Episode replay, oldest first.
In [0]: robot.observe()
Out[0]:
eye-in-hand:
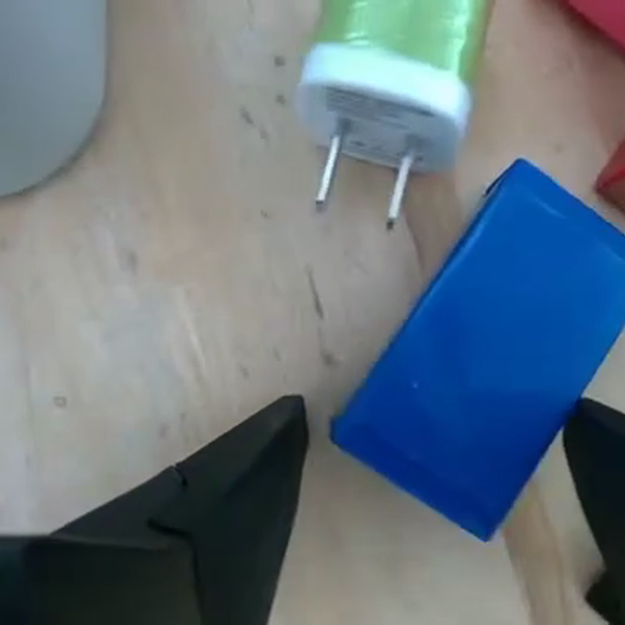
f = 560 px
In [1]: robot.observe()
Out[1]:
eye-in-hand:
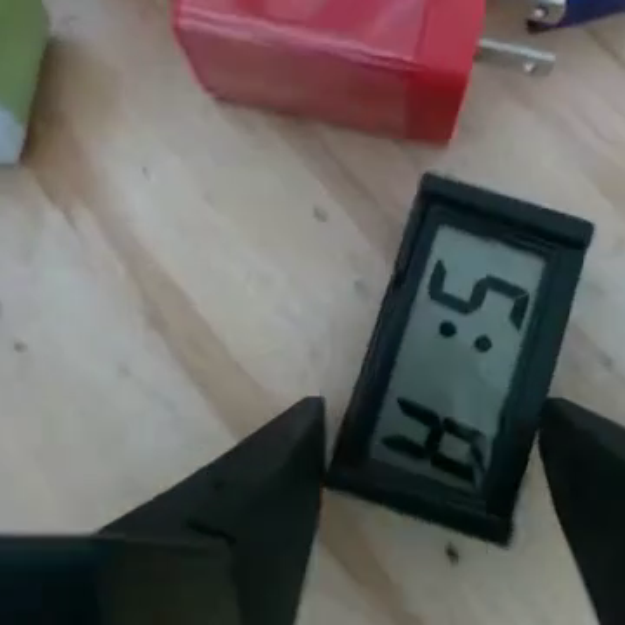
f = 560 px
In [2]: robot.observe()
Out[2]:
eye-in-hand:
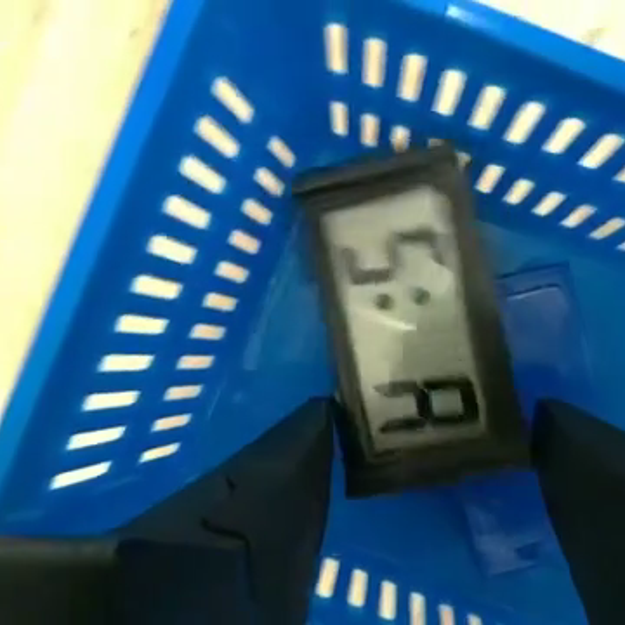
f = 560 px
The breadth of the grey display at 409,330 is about three centimetres.
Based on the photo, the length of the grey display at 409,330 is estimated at six centimetres.
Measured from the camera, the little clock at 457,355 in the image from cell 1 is ten centimetres away.
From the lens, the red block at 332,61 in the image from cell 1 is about ten centimetres away.
